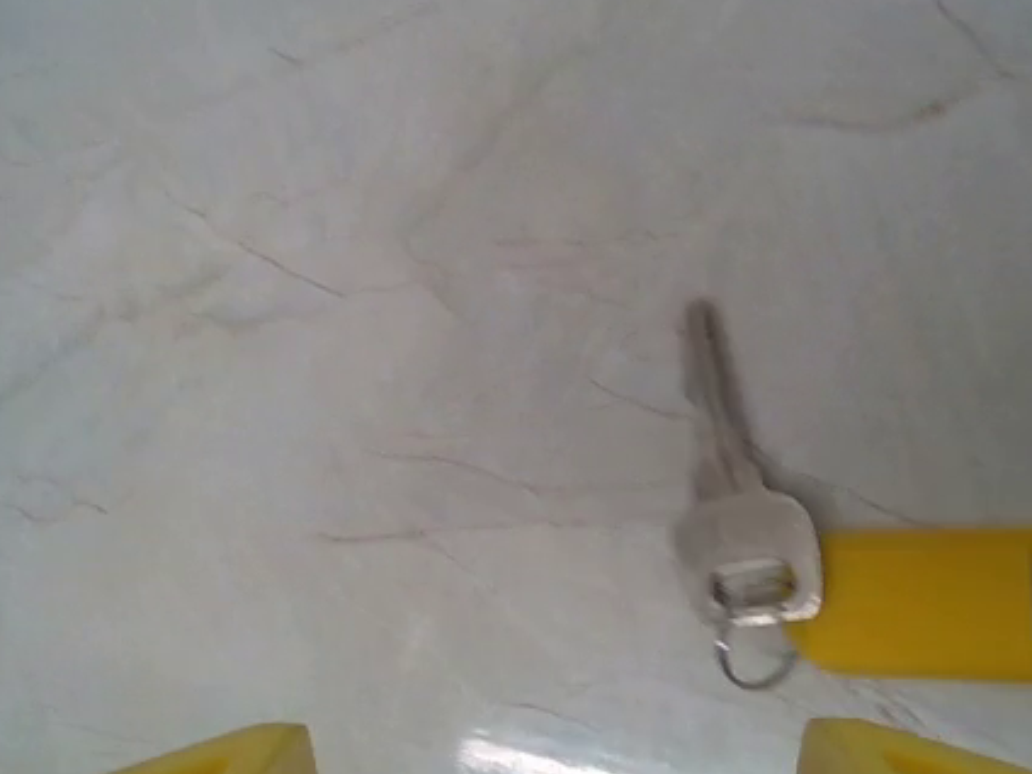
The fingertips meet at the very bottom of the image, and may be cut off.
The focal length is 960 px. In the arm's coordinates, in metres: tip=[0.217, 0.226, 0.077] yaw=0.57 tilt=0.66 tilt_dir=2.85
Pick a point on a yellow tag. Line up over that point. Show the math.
Yellow tag: at (962, 602)
Going straight down, the gripper lands at: (744, 636)
Gap right in the picture ≈ 0.033 m
Gap up in the picture ≈ 0.009 m
Picture right, in the arm's axes = (cos(yaw), sin(yaw)) = (cos(0.57), sin(0.57)) = (0.842, 0.540)
Picture up, in the arm's axes = (-sin(yaw), cos(yaw)) = (-0.540, 0.842)
Move = gap right × picture right + gap up × picture up = 0.033 × (0.842, 0.540) + 0.009 × (-0.540, 0.842) = (0.023, 0.025) m
New position = tip + move = (0.217, 0.226) + (0.023, 0.025) = (0.240, 0.251) m
Length of the move = √(0.023² + 0.025²) = 0.034 m
Already lined up (within 0.02 m)? 0.034 ≥ 0.02, so no
